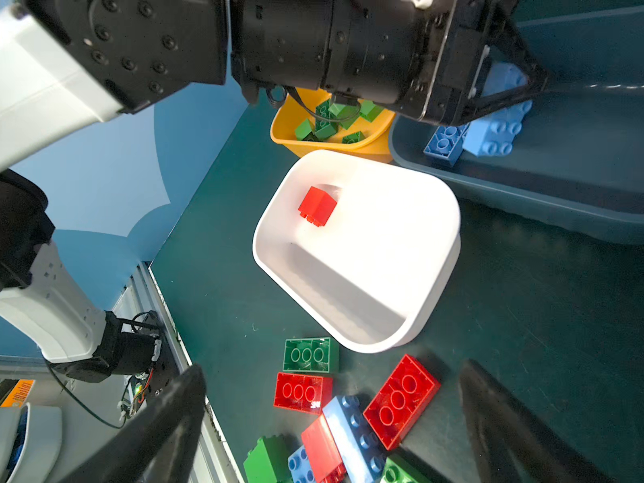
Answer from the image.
Point (460,444) has a depth from the camera of 9 inches.
The depth of point (362,230) is 14 inches.
Point (292,57) sits 6 inches from the camera.
When point (336,39) and point (133,448) are compared by distance to the camera, the closer is point (133,448).
Out of point (508,449) and point (75,326), the one further from the camera is point (75,326).
